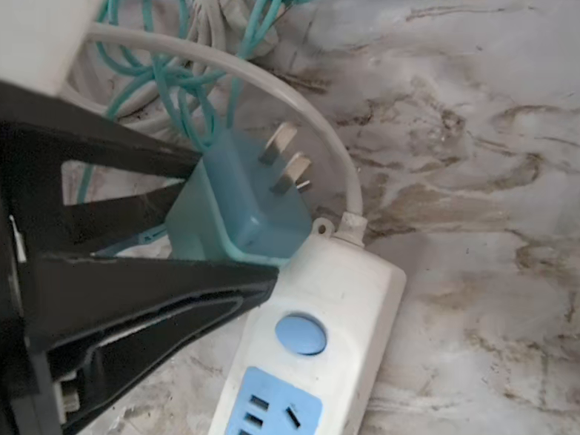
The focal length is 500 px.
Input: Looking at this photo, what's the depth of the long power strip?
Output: 18 centimetres
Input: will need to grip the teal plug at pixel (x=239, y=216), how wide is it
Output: 4 centimetres
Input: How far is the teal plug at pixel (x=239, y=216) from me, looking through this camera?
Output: 16 centimetres
